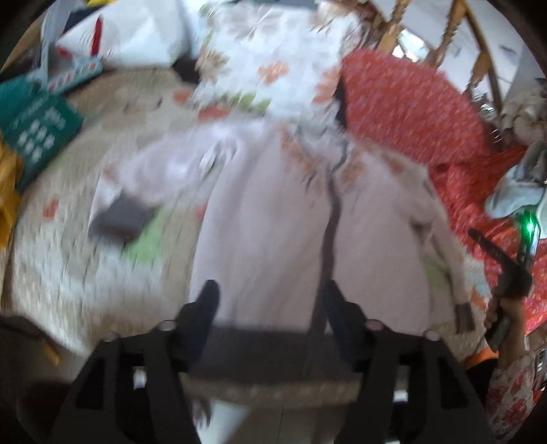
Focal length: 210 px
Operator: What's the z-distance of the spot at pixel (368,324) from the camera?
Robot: about 0.074 meters
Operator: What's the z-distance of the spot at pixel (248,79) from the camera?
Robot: about 0.461 meters
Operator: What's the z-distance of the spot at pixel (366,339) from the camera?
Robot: about 0.067 meters
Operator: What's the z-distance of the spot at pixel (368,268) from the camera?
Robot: about 0.299 meters
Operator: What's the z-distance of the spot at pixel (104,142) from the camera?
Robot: about 0.294 meters
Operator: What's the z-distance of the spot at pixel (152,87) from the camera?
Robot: about 0.479 meters
